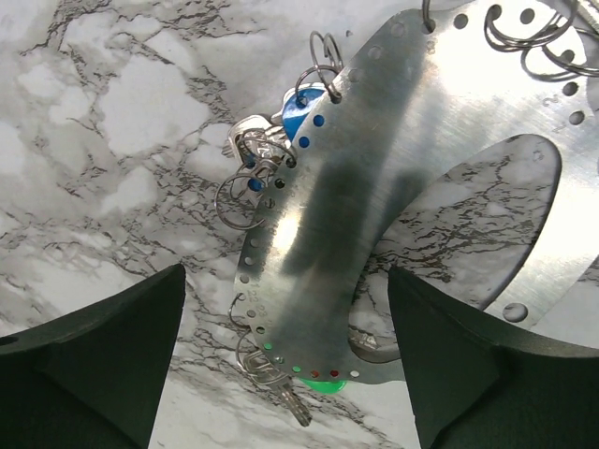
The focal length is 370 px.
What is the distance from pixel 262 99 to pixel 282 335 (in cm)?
10.6

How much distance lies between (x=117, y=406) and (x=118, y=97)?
0.134 meters

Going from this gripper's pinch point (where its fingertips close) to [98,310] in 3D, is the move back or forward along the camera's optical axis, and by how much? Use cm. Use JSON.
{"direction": "back", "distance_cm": 5.2}

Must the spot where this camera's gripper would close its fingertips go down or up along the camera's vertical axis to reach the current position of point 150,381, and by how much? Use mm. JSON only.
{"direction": "down", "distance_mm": 29}

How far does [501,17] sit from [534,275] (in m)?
0.092

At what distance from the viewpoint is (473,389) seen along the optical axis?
76mm

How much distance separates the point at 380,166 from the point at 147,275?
13.7 centimetres

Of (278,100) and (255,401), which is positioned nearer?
(278,100)

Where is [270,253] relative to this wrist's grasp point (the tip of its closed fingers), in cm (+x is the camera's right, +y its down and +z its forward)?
(-0.7, -0.8, 0.8)

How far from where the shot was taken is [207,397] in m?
0.217

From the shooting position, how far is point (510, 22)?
116mm

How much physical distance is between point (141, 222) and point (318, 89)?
4.42 inches

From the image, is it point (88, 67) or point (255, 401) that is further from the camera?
point (255, 401)

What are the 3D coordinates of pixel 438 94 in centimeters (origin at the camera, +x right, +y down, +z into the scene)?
(4.8, -4.7, 12.8)

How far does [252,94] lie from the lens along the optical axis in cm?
14.8

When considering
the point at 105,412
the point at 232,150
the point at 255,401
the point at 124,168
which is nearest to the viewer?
the point at 105,412

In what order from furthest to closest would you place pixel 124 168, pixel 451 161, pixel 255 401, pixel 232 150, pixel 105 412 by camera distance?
pixel 255 401 > pixel 124 168 > pixel 232 150 > pixel 451 161 > pixel 105 412

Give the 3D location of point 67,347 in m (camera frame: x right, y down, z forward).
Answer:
(-0.048, 0.024, 0.075)

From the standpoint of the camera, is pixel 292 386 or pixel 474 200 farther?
pixel 292 386

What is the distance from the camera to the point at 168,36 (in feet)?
0.492

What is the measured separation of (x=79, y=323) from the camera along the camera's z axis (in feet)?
0.287

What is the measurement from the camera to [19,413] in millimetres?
63

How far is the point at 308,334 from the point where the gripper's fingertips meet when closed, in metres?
0.038

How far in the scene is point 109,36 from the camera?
0.158 metres

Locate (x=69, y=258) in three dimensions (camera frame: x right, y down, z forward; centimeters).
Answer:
(-13.6, 1.7, 21.2)

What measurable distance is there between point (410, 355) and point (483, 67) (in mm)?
99

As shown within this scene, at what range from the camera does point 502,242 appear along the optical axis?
139 millimetres
